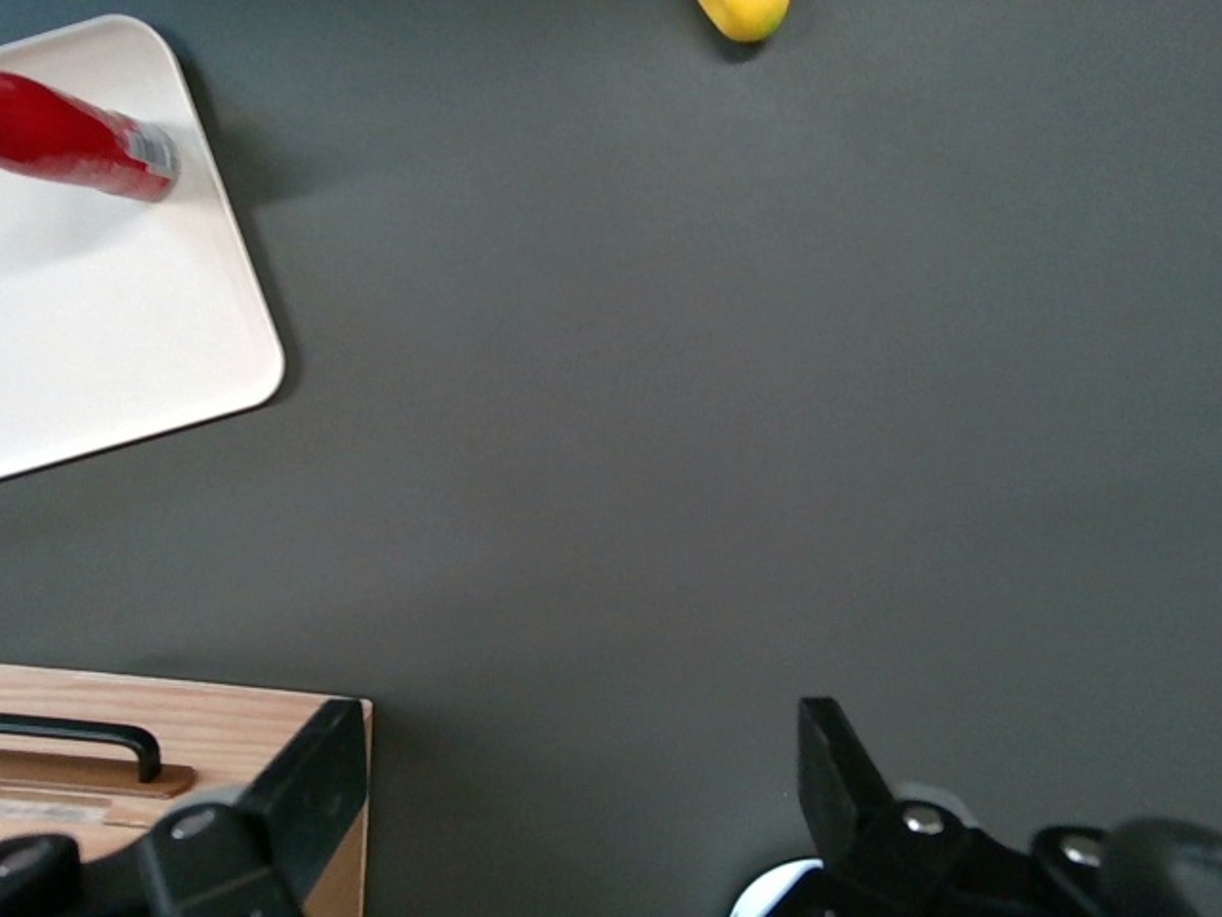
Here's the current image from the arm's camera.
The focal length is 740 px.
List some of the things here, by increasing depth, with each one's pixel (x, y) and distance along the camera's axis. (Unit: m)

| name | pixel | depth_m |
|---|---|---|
| red bottle | [46, 132] | 0.374 |
| wooden box | [212, 740] | 0.500 |
| white tray | [123, 321] | 0.518 |

